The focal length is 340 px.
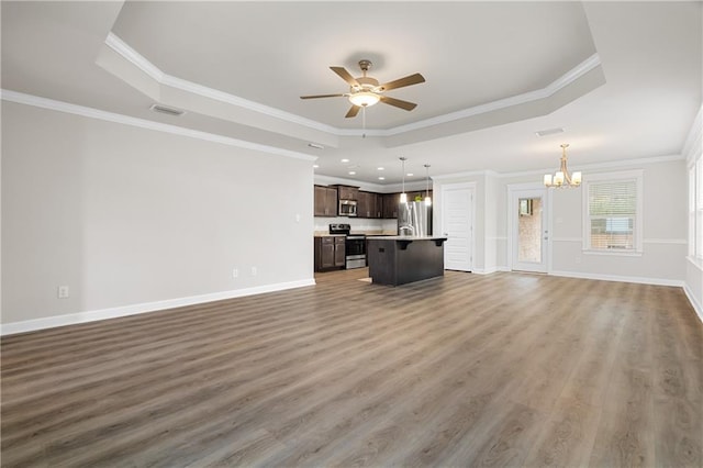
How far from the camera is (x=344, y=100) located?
455cm

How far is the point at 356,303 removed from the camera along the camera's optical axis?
5.04 meters

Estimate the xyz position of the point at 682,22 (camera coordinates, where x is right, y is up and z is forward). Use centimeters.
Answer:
(221, 141, 228)

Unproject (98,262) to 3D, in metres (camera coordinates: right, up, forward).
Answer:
(-3.08, -0.34, 4.16)

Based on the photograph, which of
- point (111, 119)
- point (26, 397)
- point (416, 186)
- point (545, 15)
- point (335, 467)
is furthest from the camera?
point (416, 186)

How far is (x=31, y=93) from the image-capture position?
3623mm

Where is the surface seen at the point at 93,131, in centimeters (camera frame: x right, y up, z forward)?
(-312, 124, 414)

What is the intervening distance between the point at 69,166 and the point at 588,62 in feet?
18.9

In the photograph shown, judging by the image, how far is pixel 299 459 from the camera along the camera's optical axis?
1652 mm

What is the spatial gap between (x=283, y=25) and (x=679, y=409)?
155 inches

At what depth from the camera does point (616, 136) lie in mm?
5246

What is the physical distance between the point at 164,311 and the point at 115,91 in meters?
2.72

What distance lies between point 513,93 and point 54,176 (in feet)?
18.2

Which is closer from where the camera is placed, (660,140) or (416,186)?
(660,140)

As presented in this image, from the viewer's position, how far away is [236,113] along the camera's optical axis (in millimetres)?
4570

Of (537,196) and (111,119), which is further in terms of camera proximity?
(537,196)

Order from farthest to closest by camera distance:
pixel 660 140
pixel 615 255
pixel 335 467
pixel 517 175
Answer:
pixel 517 175
pixel 615 255
pixel 660 140
pixel 335 467

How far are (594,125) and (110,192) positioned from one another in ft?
21.1

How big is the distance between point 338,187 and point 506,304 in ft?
19.3

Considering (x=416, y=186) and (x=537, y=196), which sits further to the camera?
(x=416, y=186)

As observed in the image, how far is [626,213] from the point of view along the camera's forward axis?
712 centimetres

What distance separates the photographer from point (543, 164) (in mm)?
7484

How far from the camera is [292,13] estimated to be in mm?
2715
